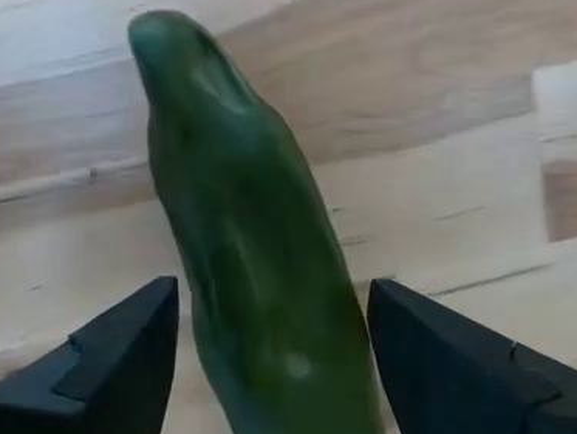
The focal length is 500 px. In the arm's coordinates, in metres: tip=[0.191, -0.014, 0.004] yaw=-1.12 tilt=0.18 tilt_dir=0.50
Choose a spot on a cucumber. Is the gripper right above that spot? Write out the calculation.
Cucumber: at (257, 267)
Where the gripper would land: (283, 303)
Error right in the picture ~ -0.005 m
Error up in the picture ~ 0.009 m
Picture right, in the arm's axes = (cos(yaw), sin(yaw)) = (cos(-1.12), sin(-1.12)) = (0.436, -0.900)
Picture up, in the arm's axes = (-sin(yaw), cos(yaw)) = (0.900, 0.436)
Move = error right * picture right + error up * picture up = -0.005 * (0.436, -0.900) + 0.009 * (0.900, 0.436) = (0.006, 0.008) m
New position = tip + move = (0.191, -0.014) + (0.006, 0.008) = (0.197, -0.006) m
Distance to move = sqrt(0.006**2 + 0.008**2) = 0.010 m
Lined up (within 0.02 m)? 0.010 < 0.02, so yes
